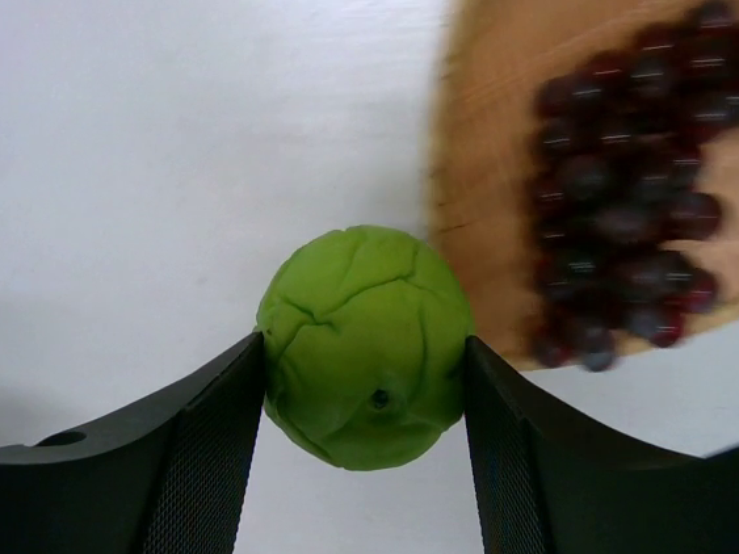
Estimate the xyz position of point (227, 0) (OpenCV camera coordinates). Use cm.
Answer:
(-6.6, -12.9, 24.3)

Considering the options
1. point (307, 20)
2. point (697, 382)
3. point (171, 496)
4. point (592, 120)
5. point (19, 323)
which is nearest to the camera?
point (171, 496)

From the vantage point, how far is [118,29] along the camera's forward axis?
0.832ft

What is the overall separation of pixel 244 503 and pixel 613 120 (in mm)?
325

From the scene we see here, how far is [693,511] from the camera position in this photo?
4.1 centimetres

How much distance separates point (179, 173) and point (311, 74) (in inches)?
3.49

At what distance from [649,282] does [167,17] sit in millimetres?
247

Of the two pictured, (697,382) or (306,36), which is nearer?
(306,36)

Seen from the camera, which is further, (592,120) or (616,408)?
(616,408)

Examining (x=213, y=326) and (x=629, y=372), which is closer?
(x=629, y=372)

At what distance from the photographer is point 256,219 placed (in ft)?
0.916

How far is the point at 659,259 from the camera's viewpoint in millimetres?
198

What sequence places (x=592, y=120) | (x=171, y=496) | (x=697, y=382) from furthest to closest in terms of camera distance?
(x=697, y=382) → (x=592, y=120) → (x=171, y=496)

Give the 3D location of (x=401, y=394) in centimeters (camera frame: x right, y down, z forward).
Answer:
(0.8, 3.0, 13.1)

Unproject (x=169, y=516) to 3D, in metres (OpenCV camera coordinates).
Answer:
(-0.031, 0.038, 0.081)

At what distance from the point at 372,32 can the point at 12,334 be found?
0.284m

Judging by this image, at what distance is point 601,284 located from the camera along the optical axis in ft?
0.687

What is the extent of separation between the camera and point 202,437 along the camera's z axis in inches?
3.72

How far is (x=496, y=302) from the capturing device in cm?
25.9

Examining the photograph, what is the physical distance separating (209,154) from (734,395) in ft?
1.035

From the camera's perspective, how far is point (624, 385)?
0.283 meters

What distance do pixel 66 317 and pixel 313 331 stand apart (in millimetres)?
252

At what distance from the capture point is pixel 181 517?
8.5cm
